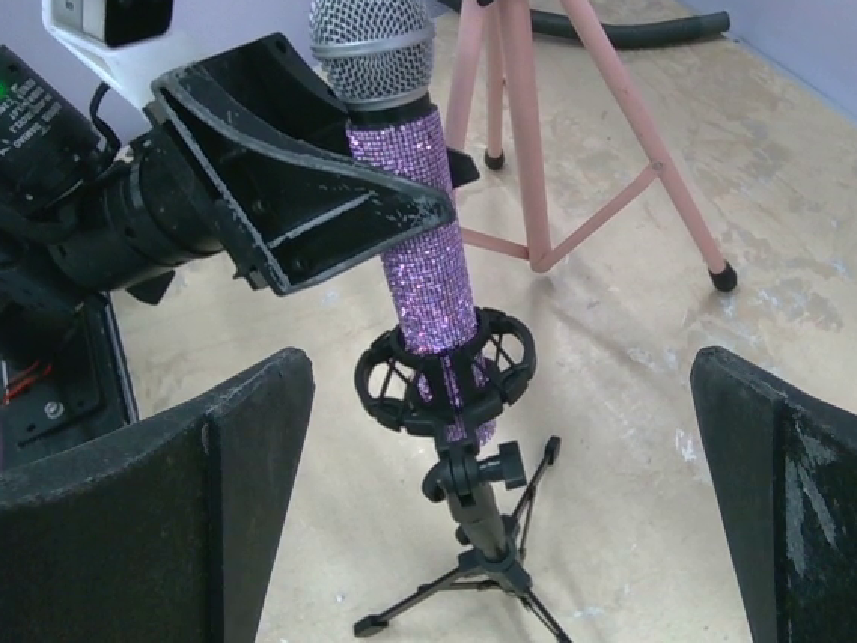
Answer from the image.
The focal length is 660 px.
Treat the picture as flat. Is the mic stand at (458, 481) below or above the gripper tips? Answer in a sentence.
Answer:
In the picture, the mic stand at (458, 481) is below the gripper tips.
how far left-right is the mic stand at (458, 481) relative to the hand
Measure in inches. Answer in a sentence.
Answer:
The lateral offset of the mic stand at (458, 481) from the gripper fingertips is 0.8 in to the left.
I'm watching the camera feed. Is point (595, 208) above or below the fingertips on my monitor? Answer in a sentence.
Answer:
In the picture, point (595, 208) is above the fingertips.
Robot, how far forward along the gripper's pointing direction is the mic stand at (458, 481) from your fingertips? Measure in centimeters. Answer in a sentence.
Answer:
The remaining forward travel before the fingers are even with the mic stand at (458, 481) is 2.8 cm.
